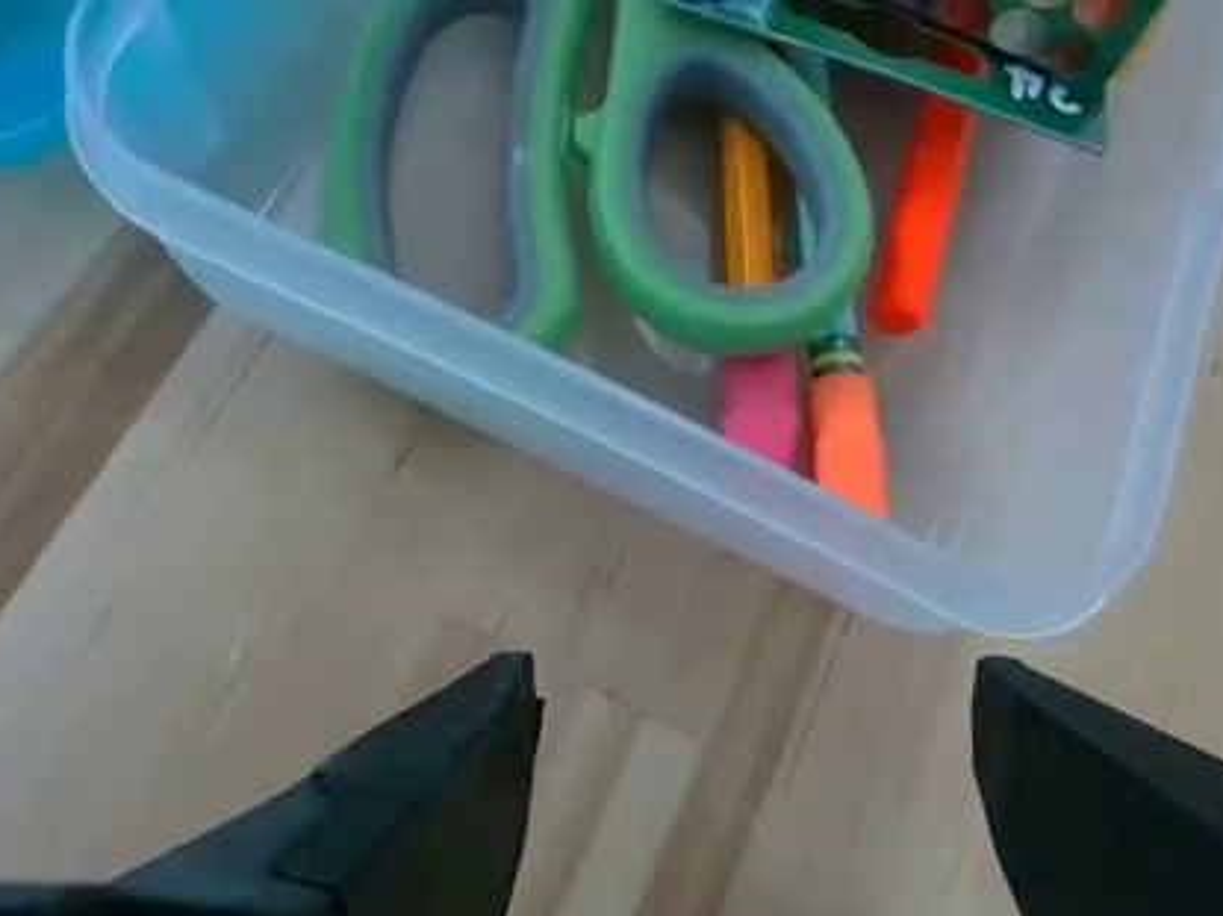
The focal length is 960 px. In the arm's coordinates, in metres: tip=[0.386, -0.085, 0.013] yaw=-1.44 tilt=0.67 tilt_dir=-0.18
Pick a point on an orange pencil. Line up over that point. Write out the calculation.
Orange pencil: pixel (750, 219)
Where the gripper would land: (715, 725)
Gap right in the picture ~ 0.002 m
Gap up in the picture ~ 0.072 m
Picture right, in the arm's axes = (cos(yaw), sin(yaw)) = (cos(-1.44), sin(-1.44)) = (0.130, -0.991)
Picture up, in the arm's axes = (-sin(yaw), cos(yaw)) = (0.991, 0.130)
Move = gap right * picture right + gap up * picture up = 0.002 * (0.130, -0.991) + 0.072 * (0.991, 0.130) = (0.072, 0.007) m
New position = tip + move = (0.386, -0.085) + (0.072, 0.007) = (0.458, -0.078) m
Distance to move = sqrt(0.072**2 + 0.007**2) = 0.072 m
Lined up before moving (within 0.02 m)? 0.072 >= 0.02, so no
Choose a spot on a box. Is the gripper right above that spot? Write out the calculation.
Box: pixel (973, 602)
Where the gripper would land: (715, 725)
Gap right in the picture ~ 0.023 m
Gap up in the picture ~ 0.011 m
Picture right, in the arm's axes = (cos(yaw), sin(yaw)) = (cos(-1.44), sin(-1.44)) = (0.130, -0.991)
Picture up, in the arm's axes = (-sin(yaw), cos(yaw)) = (0.991, 0.130)
Move = gap right * picture right + gap up * picture up = 0.023 * (0.130, -0.991) + 0.011 * (0.991, 0.130) = (0.014, -0.021) m
New position = tip + move = (0.386, -0.085) + (0.014, -0.021) = (0.400, -0.106) m
Distance to move = sqrt(0.014**2 + (-0.021)**2) = 0.025 m
Lined up (within 0.02 m)? 0.025 >= 0.02, so no
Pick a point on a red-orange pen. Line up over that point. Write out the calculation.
Red-orange pen: pixel (920, 192)
Where the gripper would land: (715, 725)
Gap right in the picture ~ 0.031 m
Gap up in the picture ~ 0.082 m
Picture right, in the arm's axes = (cos(yaw), sin(yaw)) = (cos(-1.44), sin(-1.44)) = (0.130, -0.991)
Picture up, in the arm's axes = (-sin(yaw), cos(yaw)) = (0.991, 0.130)
Move = gap right * picture right + gap up * picture up = 0.031 * (0.130, -0.991) + 0.082 * (0.991, 0.130) = (0.085, -0.020) m
New position = tip + move = (0.386, -0.085) + (0.085, -0.020) = (0.471, -0.105) m
Distance to move = sqrt(0.085**2 + (-0.020)**2) = 0.087 m
Lined up before moving (within 0.02 m)? 0.087 >= 0.02, so no
